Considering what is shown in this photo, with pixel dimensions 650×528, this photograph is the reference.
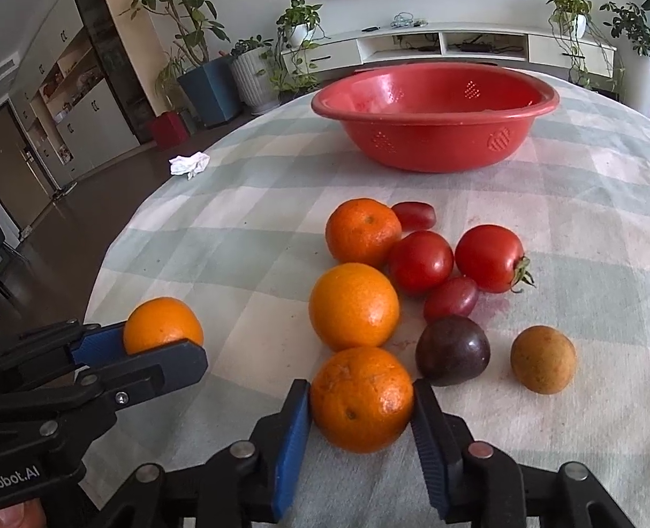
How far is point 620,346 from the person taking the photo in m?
0.10

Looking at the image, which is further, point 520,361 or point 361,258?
point 361,258

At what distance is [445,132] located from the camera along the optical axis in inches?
6.83

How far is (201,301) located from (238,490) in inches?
6.02

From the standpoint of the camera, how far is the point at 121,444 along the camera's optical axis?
5.29 inches

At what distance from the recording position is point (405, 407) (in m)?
0.10

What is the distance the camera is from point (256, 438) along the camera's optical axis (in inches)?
3.30

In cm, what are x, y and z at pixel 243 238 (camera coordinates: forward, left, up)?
(23.4, 5.9, 1.9)

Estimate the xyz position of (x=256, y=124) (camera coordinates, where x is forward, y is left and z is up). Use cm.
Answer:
(43.5, 10.1, 20.1)

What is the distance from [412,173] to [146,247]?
24.2cm

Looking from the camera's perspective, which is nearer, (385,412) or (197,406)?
(385,412)

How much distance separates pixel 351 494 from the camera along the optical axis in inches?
3.90

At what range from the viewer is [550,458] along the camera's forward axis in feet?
0.27

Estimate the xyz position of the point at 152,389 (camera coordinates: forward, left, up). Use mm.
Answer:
(104, 66, -44)

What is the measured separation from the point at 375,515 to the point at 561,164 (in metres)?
0.27

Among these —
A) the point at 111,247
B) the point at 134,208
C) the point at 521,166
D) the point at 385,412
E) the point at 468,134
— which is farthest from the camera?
the point at 134,208

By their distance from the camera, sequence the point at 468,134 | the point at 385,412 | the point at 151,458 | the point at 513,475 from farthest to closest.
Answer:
the point at 468,134 > the point at 151,458 > the point at 385,412 > the point at 513,475

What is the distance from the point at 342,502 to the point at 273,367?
2.85 inches

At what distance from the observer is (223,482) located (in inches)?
2.47

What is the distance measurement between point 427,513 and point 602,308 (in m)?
0.13

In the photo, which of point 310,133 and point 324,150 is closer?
point 324,150

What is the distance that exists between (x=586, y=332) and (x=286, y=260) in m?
0.17

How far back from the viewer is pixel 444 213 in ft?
0.64
